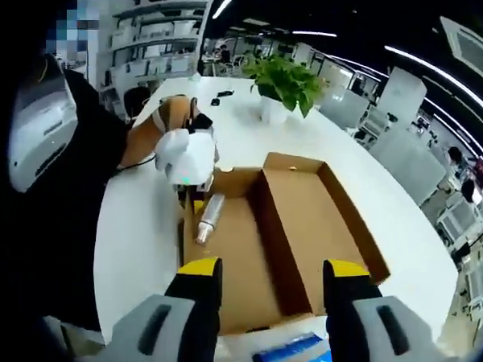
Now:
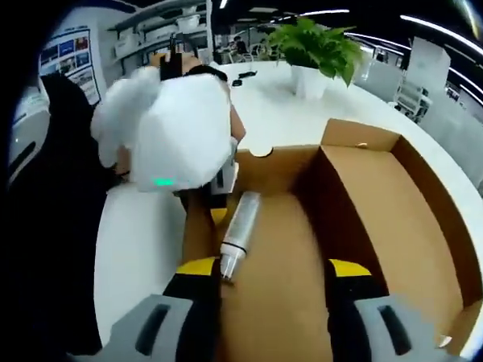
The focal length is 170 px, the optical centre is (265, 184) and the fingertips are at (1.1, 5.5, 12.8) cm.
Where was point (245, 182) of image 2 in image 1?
[217, 186]
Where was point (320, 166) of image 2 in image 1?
[262, 181]
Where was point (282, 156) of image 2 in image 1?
[239, 173]
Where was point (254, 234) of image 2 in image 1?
[219, 220]
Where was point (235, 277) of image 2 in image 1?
[206, 244]
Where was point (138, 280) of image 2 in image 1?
[135, 259]
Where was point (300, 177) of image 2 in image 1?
[251, 186]
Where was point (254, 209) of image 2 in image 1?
[221, 204]
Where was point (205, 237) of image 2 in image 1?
[190, 217]
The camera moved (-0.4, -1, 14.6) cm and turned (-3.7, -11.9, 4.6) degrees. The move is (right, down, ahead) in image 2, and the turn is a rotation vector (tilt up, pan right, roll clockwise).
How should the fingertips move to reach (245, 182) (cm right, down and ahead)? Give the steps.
In image 1: (217, 186)
Lens distortion: small
Without the rotation = (217, 186) rotated by (3.7, 11.9, -4.6) degrees = (253, 177)
Shift in x = 253 − 245 = 8 px, too small to triangulate
Estimated depth ≈ 23.2 cm
Right of the camera = (x − centre x) × depth / focal length = (245 − 265) × 23.2 / 170 = -2.7 cm
Down from the camera = (y − centre y) × depth / focal length = (182 − 184) × 23.2 / 170 = -0.3 cm
From the fingertips = (right, down, depth) − fingertips = (-2.7, -0.3, 23.2) − (1.1, 5.5, 12.8) = (-3.8, -5.8, 10.4) cm
Is that point where the fingertips would close? no
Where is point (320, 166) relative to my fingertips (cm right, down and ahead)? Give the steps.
In image 1: (262, 181)
Lens distortion: too large to triangulate
Estimated depth ≈ 20.9 cm
Right of the camera ≈ 7.1 cm
Down from the camera ≈ -2.4 cm
From the fingertips = (right, down, depth) − fingertips = (7.1, -2.4, 20.9) − (1.1, 5.5, 12.8) = (6.0, -7.9, 8.1) cm
Is that point where the fingertips would close? no
